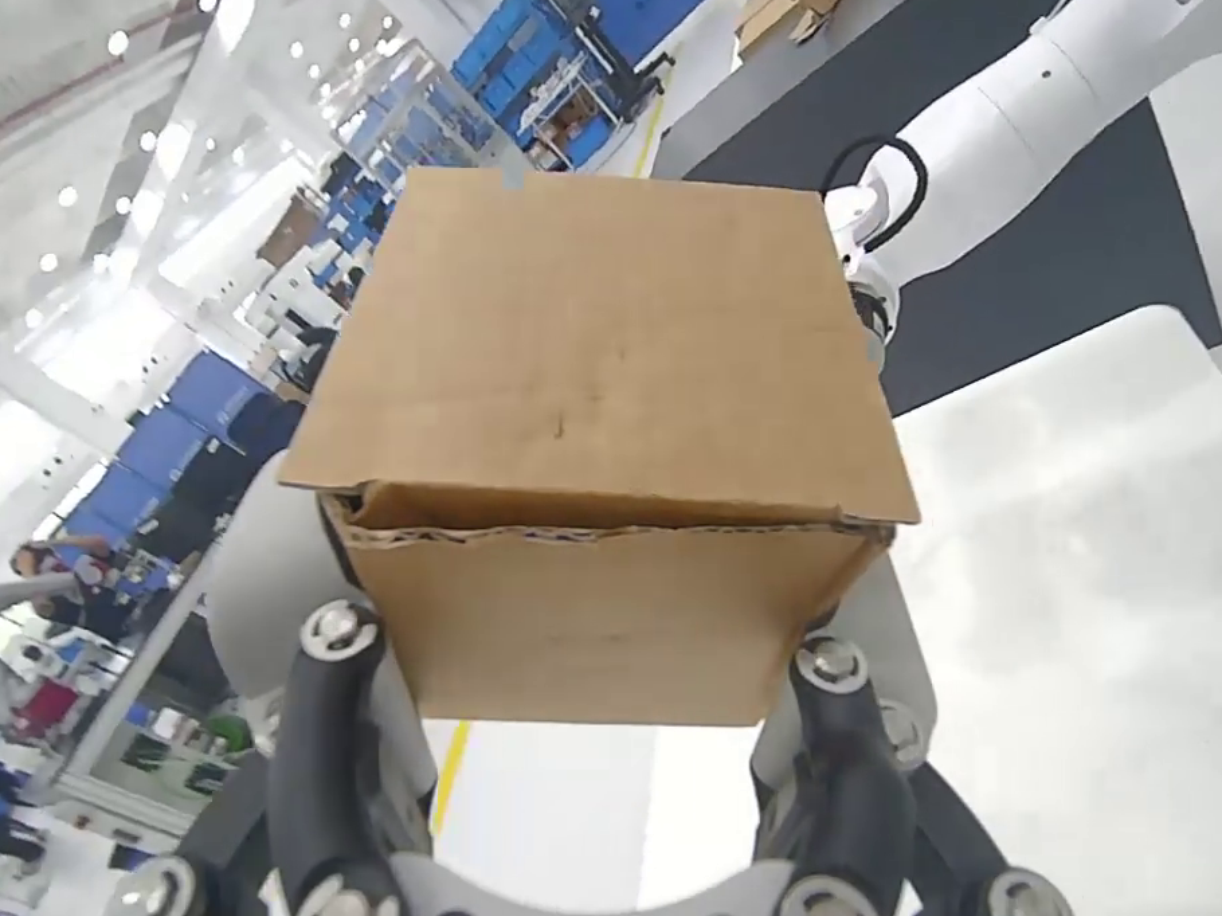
what is distance of the carton @ (584, 427) to the camera
In inches, please.
=> 3.4 in or so.
the carton @ (584, 427), width
In inches, please.
=> About 3.2 in.
